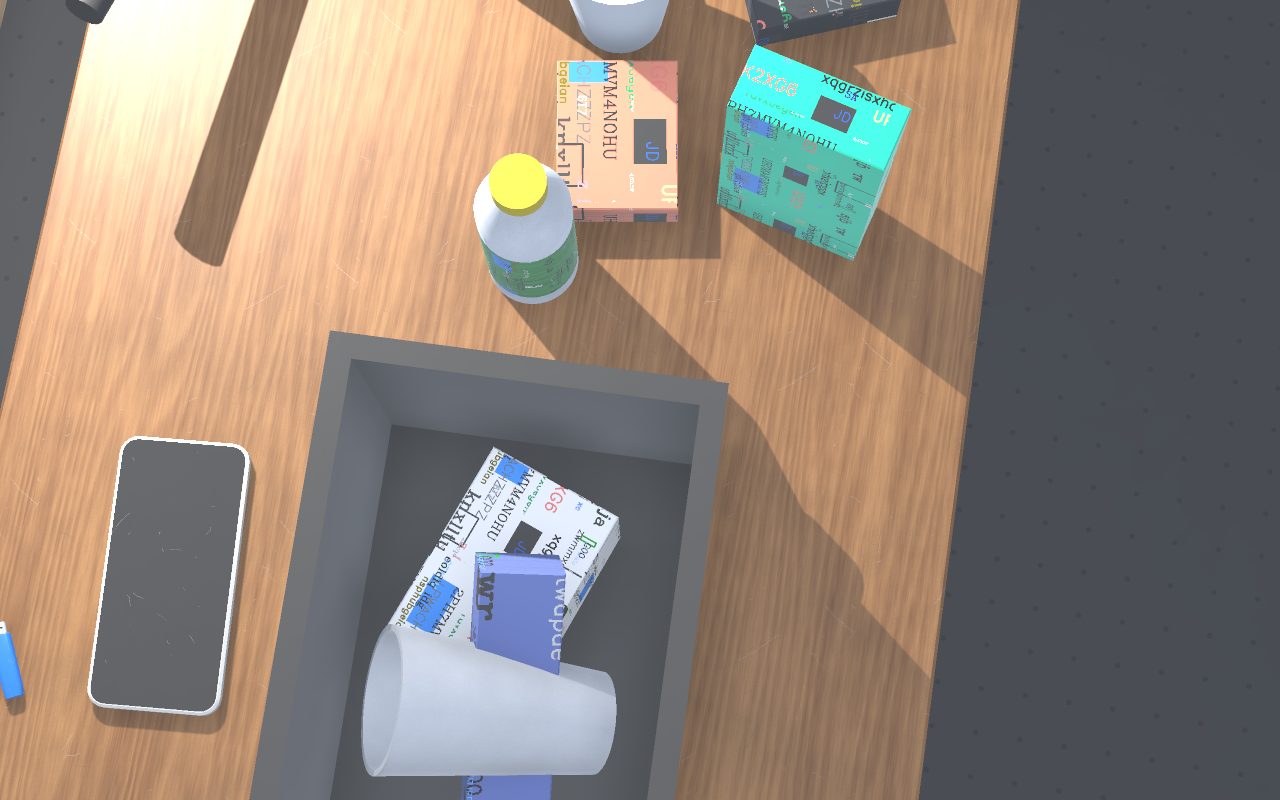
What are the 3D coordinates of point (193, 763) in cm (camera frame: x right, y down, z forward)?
(-24.9, 20.2, 116.3)

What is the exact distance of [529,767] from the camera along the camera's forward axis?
1042mm

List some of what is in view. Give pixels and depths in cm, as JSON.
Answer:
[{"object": "box", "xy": [619, 139], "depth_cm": 121.0}, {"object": "phone", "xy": [169, 576], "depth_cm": 117.6}]

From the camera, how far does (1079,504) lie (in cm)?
187.0

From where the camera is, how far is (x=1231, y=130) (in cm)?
194.2

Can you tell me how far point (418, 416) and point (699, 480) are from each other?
21.0cm

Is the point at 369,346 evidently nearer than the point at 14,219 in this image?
Yes

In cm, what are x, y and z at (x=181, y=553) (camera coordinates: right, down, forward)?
(-25.9, 8.7, 117.9)

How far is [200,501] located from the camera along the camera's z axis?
1185 mm

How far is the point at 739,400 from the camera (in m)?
1.204

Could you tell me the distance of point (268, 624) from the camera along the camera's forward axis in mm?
1178

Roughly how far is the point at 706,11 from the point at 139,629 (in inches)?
19.30

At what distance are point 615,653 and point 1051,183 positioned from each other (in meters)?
0.923

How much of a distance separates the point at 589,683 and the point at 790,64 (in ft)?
1.087

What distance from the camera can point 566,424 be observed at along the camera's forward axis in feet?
3.697

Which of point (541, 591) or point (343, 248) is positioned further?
point (343, 248)

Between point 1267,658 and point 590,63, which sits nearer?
point 590,63

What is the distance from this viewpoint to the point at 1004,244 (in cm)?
192.0
